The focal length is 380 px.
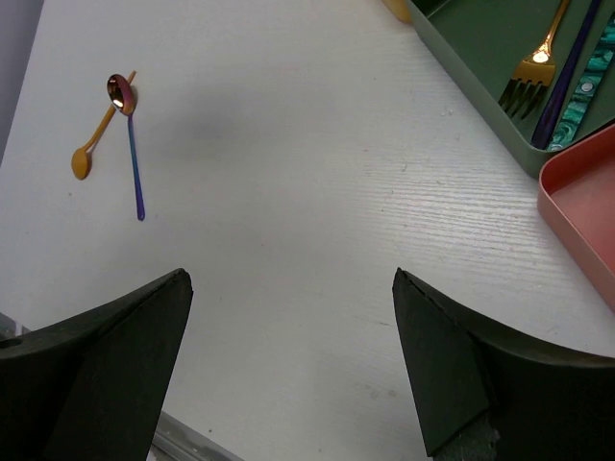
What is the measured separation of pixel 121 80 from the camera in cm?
49.7

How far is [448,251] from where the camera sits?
287 millimetres

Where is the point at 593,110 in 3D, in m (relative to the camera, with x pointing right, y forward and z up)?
(0.196, 0.255, 0.086)

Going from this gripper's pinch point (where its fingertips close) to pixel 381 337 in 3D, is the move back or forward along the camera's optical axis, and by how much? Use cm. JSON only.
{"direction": "forward", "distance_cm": 15.2}

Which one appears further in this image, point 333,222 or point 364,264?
point 333,222

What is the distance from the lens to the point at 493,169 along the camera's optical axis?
0.28 m

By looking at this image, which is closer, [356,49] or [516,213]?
[516,213]

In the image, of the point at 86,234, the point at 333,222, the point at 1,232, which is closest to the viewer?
the point at 333,222

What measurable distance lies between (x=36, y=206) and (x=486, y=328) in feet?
2.30

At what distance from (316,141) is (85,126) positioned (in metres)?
0.41

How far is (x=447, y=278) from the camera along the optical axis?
0.28m

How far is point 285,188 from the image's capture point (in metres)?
0.37

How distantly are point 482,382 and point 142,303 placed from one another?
0.290 ft

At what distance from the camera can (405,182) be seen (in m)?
0.31

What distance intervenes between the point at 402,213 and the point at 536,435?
257 mm

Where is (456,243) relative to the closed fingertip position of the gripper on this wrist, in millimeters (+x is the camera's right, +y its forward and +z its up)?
(120, 136, 11)

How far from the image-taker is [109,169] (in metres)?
0.52

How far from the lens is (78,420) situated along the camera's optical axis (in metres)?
0.08

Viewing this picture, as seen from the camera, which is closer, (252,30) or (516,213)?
(516,213)

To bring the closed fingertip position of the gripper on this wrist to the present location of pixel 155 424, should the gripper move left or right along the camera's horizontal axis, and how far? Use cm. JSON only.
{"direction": "left", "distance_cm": 4.1}

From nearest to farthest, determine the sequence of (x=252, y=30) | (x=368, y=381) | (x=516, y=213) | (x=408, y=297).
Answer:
(x=408, y=297), (x=516, y=213), (x=368, y=381), (x=252, y=30)

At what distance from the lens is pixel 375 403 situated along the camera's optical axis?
295 millimetres

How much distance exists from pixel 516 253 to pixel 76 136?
60.9cm

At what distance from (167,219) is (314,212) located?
19.5 centimetres

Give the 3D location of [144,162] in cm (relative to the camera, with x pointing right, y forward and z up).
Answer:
(-20.9, 47.9, 9.4)

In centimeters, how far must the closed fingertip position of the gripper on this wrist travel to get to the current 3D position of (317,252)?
19.2

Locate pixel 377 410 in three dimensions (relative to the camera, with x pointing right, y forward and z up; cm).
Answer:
(5.4, 29.3, -13.7)
